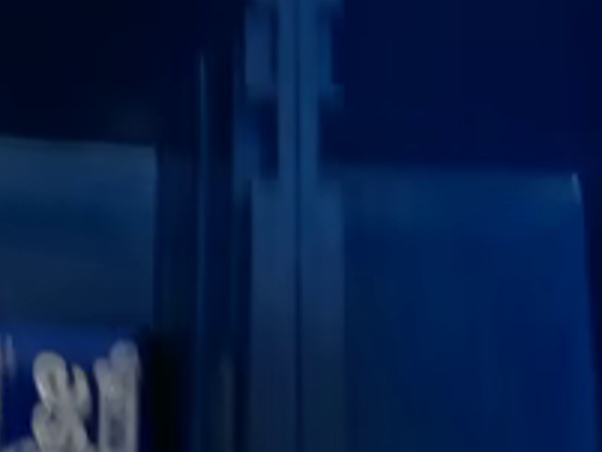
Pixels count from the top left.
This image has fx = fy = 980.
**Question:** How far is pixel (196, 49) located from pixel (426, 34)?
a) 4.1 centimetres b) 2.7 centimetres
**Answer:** a

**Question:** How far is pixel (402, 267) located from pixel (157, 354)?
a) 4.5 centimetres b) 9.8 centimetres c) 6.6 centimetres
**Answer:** c

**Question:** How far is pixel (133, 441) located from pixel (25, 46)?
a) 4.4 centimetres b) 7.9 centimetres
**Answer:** b

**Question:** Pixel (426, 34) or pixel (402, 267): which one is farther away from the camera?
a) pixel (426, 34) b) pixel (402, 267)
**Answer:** b

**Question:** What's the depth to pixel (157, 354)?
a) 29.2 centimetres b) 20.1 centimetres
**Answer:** b

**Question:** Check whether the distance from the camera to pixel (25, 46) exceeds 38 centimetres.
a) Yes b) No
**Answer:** b

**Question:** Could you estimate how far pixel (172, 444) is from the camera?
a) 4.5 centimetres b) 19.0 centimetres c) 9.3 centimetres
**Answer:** b

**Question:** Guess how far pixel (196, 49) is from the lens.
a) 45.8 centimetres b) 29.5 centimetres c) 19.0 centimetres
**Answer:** c

